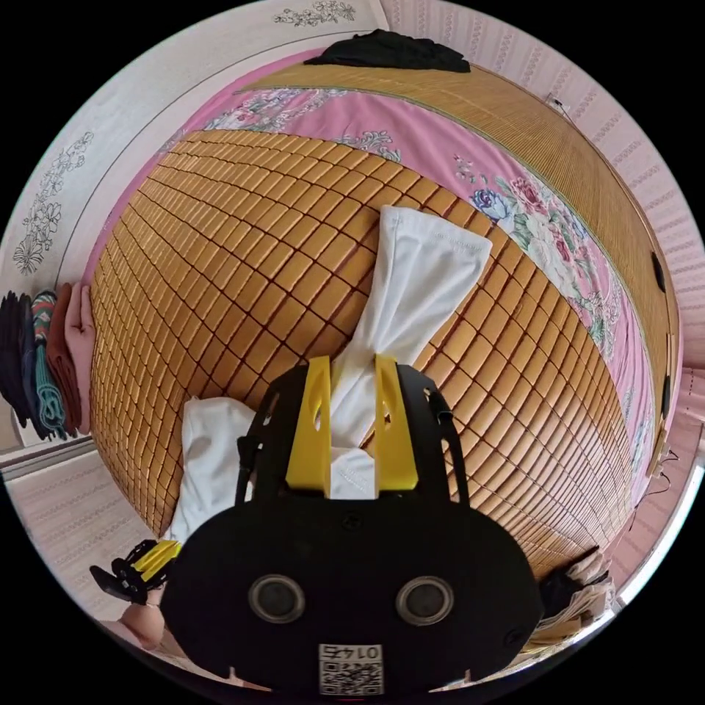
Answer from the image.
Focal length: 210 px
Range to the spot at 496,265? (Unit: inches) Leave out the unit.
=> 6.5
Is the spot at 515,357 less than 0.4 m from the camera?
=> yes
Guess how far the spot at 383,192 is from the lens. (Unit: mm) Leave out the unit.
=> 172
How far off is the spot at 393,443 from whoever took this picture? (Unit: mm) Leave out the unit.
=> 71
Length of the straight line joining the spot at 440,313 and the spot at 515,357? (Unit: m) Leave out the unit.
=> 0.092
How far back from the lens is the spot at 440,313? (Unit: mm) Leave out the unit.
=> 159
